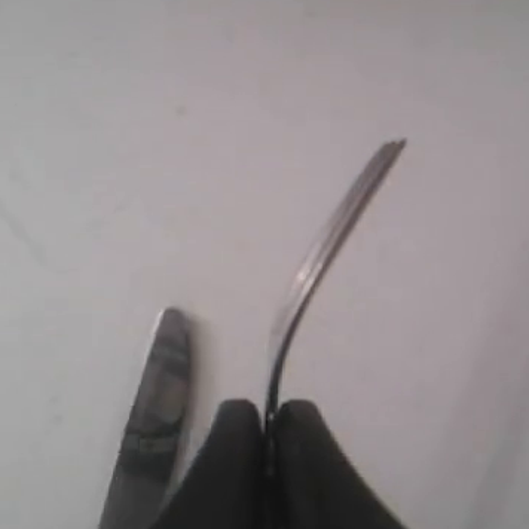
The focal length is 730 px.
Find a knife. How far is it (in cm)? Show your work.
Pixel: (144, 467)
Opposite edges: (121, 448), (174, 463)
Size in the image = √((174 − 121)² + (463 − 448)²) = 55 px
True size ≈ 1.7 cm
Distance = focal length × true size / size in the image = 730 × 1.7 / 55 = 22.6 cm
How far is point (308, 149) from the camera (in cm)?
24.1
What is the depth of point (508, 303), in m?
0.228
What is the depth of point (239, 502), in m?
0.095
